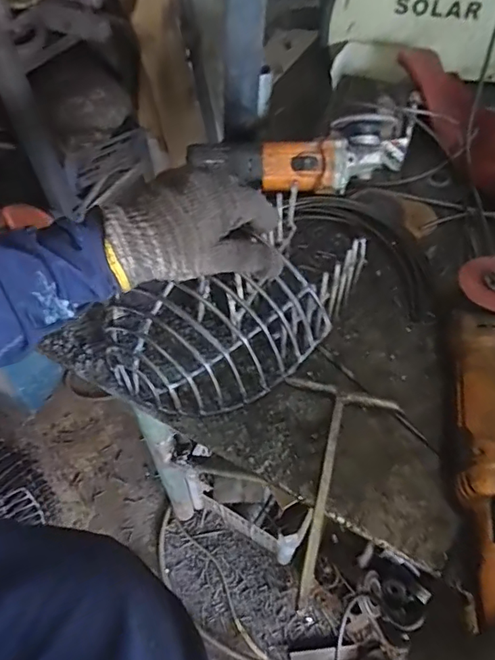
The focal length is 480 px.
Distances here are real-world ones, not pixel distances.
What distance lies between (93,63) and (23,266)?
110.4 centimetres

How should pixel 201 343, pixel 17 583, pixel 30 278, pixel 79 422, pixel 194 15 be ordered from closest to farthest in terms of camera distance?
pixel 17 583
pixel 30 278
pixel 201 343
pixel 194 15
pixel 79 422

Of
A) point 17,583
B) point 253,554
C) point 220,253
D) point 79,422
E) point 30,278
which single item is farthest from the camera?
point 79,422

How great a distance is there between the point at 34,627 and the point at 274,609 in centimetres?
105.1

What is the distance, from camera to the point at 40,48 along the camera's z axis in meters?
1.09

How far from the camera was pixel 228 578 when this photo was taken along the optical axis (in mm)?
1206

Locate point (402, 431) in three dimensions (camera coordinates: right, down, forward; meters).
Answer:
(0.159, 0.104, 0.496)

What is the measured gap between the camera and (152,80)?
1180mm

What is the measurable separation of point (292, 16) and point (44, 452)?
1.24 metres

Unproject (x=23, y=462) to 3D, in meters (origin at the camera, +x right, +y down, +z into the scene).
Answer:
(-0.590, 0.348, 1.268)

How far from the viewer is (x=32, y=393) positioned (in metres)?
1.40

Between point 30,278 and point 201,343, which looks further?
point 201,343

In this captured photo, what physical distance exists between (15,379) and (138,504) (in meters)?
0.48

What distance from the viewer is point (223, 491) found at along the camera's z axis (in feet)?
3.85

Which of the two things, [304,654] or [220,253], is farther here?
[304,654]

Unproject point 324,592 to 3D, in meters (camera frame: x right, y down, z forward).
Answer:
(0.185, 0.629, 1.155)

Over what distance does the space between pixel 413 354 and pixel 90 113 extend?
1.23 meters

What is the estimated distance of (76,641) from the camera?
0.885 ft

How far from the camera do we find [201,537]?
49.32 inches

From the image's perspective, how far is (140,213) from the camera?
1.317 ft

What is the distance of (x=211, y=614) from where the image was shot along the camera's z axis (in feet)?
3.81

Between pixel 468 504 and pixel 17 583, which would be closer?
pixel 17 583

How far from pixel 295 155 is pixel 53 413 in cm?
115.5
